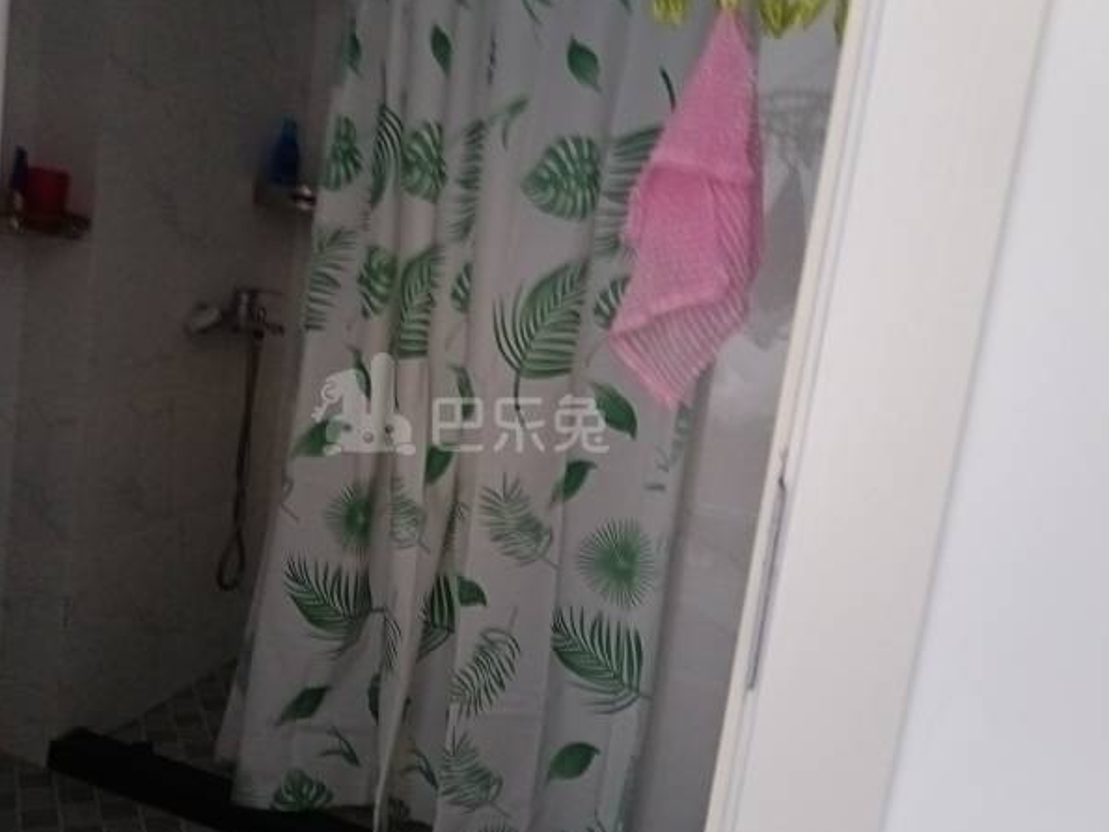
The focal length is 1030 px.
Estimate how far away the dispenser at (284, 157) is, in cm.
254.3
